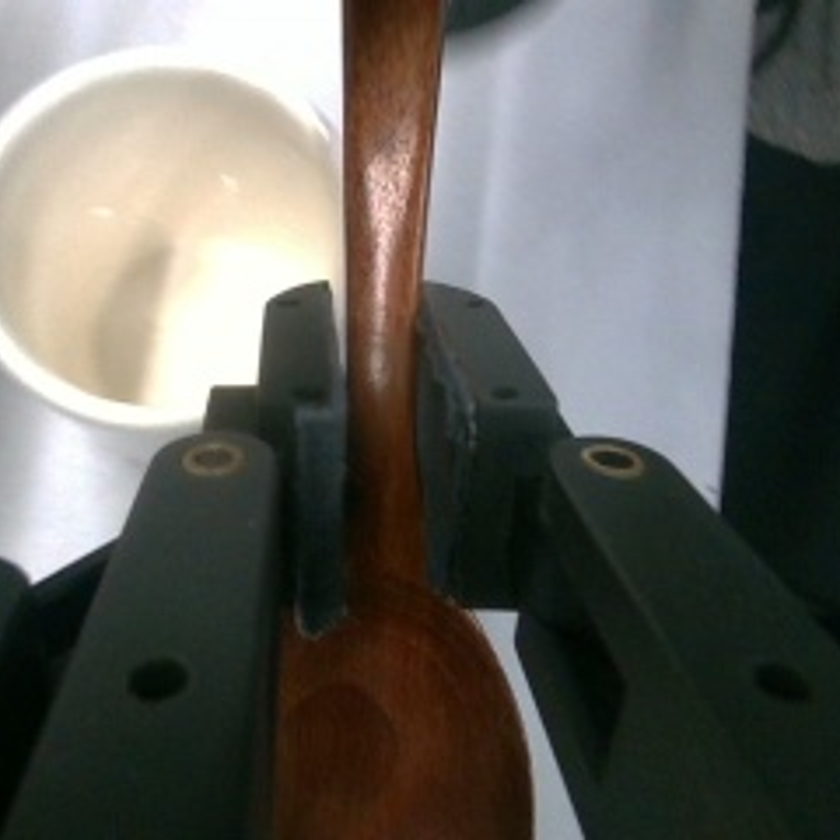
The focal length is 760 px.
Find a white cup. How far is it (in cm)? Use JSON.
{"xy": [138, 246], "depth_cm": 15.9}
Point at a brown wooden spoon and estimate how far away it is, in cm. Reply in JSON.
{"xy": [390, 264], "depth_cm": 9.7}
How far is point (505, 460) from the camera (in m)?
0.08
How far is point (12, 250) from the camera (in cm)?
12.3
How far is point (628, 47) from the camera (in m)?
0.21
